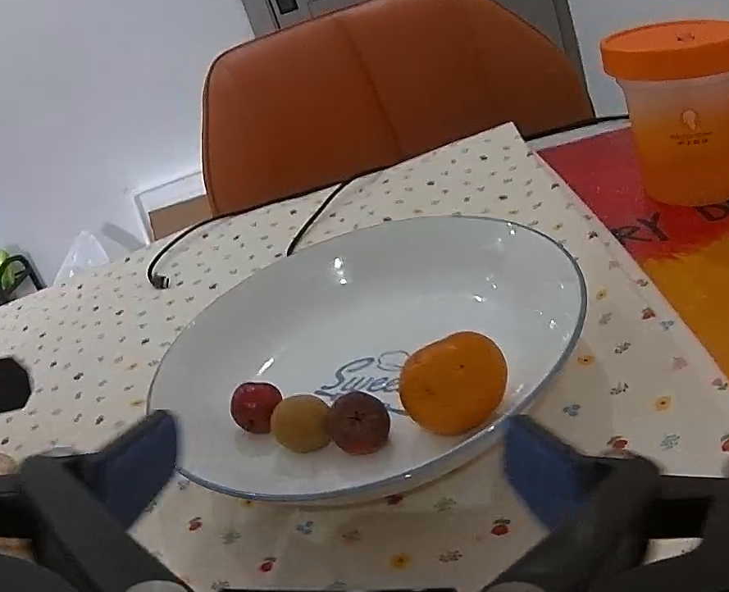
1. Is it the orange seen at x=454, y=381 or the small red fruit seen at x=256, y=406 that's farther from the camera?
I'd go with the small red fruit.
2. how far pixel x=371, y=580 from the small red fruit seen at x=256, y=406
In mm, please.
Around 104 millimetres, point to point.
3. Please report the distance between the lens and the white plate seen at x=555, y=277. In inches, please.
Estimated at 10.9 inches.
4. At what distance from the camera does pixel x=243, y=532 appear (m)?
Its depth is about 0.242 metres.
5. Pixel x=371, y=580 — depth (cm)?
Roughly 20.5 centimetres from the viewpoint.
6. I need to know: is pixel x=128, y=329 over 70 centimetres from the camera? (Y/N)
N.
